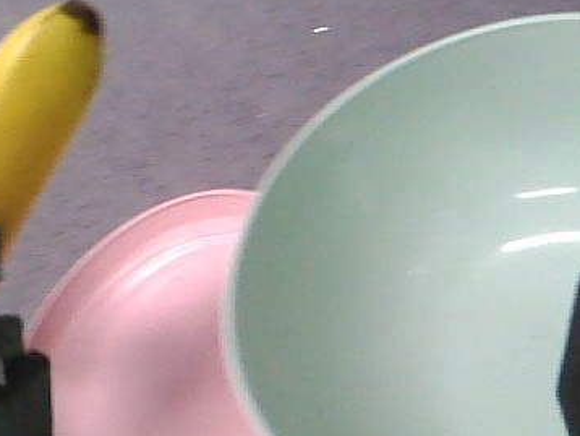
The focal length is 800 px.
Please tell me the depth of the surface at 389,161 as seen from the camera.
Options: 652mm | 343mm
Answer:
343mm
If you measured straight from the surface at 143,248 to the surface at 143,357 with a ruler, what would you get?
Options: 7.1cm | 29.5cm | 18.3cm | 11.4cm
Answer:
7.1cm
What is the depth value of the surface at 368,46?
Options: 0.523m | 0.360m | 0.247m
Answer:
0.523m
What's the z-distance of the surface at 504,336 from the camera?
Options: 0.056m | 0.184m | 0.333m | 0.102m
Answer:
0.333m
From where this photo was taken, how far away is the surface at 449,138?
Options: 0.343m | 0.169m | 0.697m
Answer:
0.343m
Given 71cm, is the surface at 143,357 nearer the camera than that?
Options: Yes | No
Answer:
Yes
